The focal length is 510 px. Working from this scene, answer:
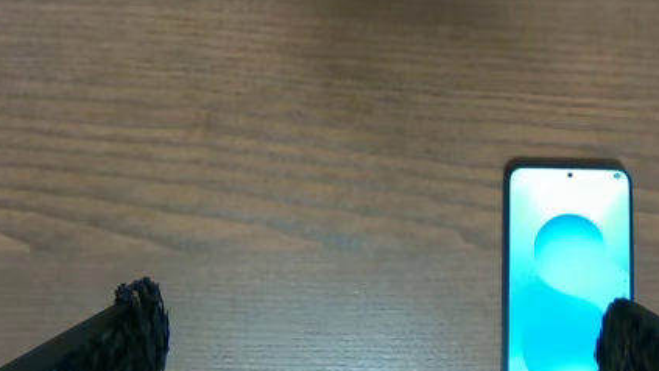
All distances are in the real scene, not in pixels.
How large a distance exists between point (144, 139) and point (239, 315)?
113 millimetres

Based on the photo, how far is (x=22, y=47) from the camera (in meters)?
0.302

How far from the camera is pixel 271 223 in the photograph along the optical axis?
294 millimetres

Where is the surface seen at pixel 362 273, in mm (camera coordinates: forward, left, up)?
(292, -19, -50)

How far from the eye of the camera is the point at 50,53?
30.1 cm

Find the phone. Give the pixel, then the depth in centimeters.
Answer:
(567, 292), 27.9 centimeters

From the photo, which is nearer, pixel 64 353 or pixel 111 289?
pixel 64 353

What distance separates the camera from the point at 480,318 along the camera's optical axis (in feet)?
0.948

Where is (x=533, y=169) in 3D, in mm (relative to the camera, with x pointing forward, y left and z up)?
(281, -117, 9)

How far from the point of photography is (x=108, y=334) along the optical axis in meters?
0.087

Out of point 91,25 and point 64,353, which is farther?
point 91,25

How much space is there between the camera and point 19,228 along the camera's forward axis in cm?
29.9

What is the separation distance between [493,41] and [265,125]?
14.4cm

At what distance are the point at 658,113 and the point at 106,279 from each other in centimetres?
33.7

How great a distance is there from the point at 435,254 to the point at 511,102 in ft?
0.332

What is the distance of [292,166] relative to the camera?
11.60 inches

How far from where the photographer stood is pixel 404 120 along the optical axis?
29.3 cm
